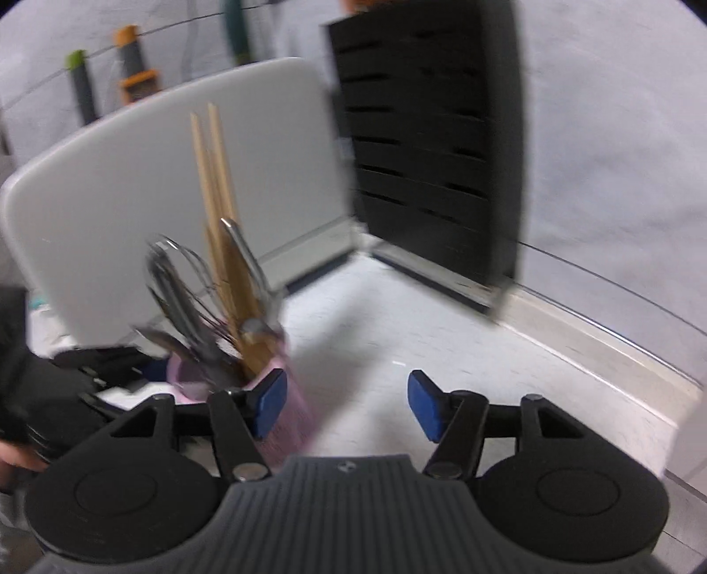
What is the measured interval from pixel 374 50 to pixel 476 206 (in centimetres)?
14.5

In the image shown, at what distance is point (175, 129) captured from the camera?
24.7 cm

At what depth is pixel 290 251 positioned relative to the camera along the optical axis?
1.266 ft

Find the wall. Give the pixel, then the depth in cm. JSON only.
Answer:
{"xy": [165, 55], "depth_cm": 29.9}

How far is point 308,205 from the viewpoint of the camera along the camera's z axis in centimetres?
37.4

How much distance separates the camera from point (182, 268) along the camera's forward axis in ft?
1.028

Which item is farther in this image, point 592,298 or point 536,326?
point 536,326

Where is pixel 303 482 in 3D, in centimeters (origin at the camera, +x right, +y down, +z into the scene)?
(-0.8, 3.3, 5.3)

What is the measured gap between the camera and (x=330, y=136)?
1.158ft

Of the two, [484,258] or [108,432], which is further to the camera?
[484,258]

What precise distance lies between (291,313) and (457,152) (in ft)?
0.838

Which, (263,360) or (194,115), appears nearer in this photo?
(263,360)

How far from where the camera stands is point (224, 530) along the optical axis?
3.9 cm

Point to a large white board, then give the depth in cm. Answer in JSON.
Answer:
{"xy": [176, 177], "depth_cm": 26.8}

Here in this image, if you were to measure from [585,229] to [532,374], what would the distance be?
5.16 inches

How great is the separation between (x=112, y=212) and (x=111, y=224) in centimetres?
1.2

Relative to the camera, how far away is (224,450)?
0.206ft

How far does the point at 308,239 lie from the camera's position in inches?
15.51

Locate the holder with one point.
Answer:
[184,376]

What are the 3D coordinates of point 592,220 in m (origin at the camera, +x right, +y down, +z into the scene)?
(0.181, -0.057, 0.192)
